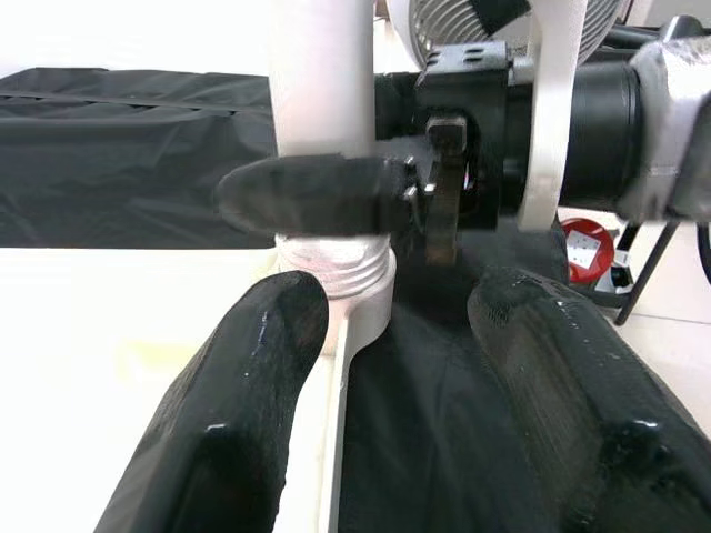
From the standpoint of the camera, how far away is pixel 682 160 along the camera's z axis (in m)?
0.125

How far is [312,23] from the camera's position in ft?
0.473

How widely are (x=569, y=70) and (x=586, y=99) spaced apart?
0.014 meters

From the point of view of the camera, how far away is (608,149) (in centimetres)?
13.1

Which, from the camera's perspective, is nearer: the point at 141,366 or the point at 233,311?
the point at 233,311

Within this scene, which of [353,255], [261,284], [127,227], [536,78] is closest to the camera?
[261,284]

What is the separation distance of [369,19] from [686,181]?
0.108m

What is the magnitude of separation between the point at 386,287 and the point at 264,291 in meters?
0.136

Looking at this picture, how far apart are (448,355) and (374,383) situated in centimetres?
3.8

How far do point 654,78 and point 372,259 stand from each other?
11.7cm

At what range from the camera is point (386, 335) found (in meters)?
0.225

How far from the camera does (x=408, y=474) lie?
0.558ft

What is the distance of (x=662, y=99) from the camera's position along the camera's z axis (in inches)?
4.77

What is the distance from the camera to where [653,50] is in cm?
12.8

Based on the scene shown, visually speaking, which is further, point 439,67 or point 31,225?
point 31,225

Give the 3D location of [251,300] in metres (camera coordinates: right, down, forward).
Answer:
(-0.019, 0.006, 0.080)

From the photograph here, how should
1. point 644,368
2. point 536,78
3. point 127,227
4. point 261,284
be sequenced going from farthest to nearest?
point 127,227 → point 536,78 → point 261,284 → point 644,368

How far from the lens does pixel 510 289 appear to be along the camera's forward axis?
3.32 inches

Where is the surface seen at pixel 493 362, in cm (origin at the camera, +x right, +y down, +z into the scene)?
(2.7, 1.9, 8.9)

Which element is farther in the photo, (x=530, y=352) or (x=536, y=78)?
(x=536, y=78)

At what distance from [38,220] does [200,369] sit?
322 millimetres

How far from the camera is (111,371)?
0.201 metres

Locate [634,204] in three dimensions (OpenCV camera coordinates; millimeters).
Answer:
(84, -18, 137)
